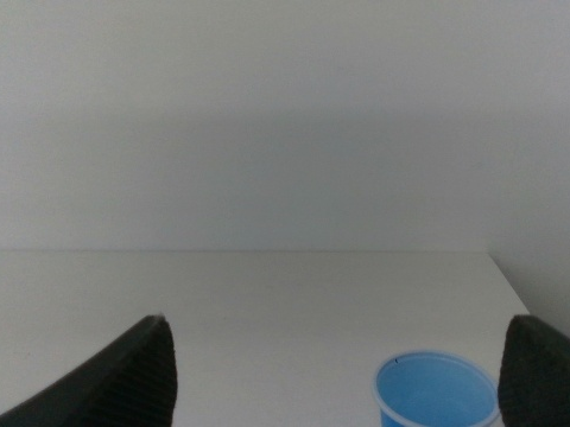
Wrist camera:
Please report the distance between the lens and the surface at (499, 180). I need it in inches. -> It's about 24 in away.
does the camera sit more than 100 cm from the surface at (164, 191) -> no
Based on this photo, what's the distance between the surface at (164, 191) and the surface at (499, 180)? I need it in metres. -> My estimate is 0.40 m.
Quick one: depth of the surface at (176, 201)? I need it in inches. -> Roughly 26 in from the viewpoint.
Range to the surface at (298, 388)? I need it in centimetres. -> Looks like 42 cm.
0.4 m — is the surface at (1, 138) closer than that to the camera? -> no
